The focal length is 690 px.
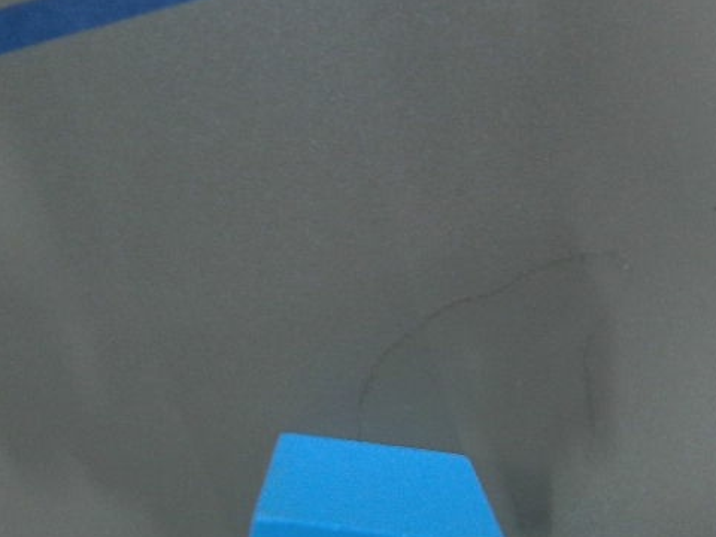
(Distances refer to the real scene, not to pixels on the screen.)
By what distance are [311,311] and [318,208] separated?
26mm

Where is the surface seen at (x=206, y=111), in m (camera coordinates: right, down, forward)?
(-0.037, -0.039, 0.172)

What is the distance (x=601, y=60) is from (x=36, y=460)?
178 millimetres

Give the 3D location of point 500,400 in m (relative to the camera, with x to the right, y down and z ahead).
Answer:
(0.038, 0.035, 0.180)

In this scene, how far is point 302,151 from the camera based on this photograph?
173 mm

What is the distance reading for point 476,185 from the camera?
0.572 ft

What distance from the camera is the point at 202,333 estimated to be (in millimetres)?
177

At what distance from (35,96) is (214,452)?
0.10 metres

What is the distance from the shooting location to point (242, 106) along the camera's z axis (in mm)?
172

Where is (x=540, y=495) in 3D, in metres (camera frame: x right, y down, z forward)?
(0.049, 0.061, 0.183)

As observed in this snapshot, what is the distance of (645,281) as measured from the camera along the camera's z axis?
17.8 cm

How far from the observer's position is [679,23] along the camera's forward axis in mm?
171

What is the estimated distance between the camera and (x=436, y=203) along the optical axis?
0.17 m

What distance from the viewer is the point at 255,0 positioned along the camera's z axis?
16.9 centimetres

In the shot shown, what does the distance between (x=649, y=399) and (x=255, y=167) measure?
0.391 ft

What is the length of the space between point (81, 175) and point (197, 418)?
0.225ft

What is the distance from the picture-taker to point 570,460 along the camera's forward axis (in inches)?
7.18

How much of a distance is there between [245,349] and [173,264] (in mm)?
28
